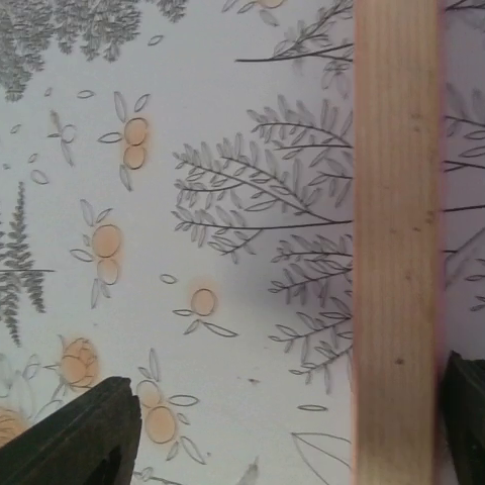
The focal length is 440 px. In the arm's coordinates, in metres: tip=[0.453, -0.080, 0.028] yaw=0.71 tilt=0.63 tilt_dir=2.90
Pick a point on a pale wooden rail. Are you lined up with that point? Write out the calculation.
Pale wooden rail: at (397, 60)
Spot straight below the gripper: (318, 381)
Offset right in the picture ≈ 0.024 m
Offset up in the picture ≈ 0.073 m
Picture right, in the arm's axes = (cos(yaw), sin(yaw)) = (cos(0.71), sin(0.71)) = (0.758, 0.652)
Picture up, in the arm's axes = (-sin(yaw), cos(yaw)) = (-0.652, 0.758)
Move = offset right × picture right + offset up × picture up = 0.024 × (0.758, 0.652) + 0.073 × (-0.652, 0.758) = (-0.029, 0.071) m
New position = tip + move = (0.453, -0.080) + (-0.029, 0.071) = (0.424, -0.009) m
Length of the move = √((-0.029)² + 0.071²) = 0.077 m
Lined up (within 0.02 m)? 0.077 ≥ 0.02, so no
